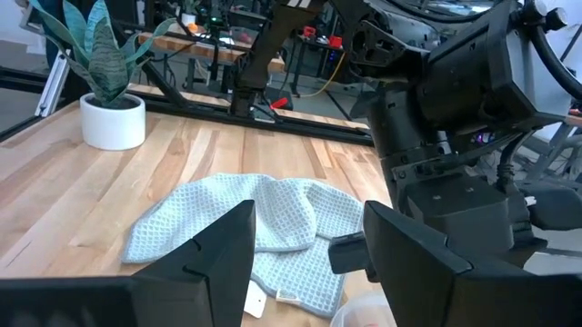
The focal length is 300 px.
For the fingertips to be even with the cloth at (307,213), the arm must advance twenty-seven centimetres.
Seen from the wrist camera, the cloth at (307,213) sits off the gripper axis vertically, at sixteen centimetres down.
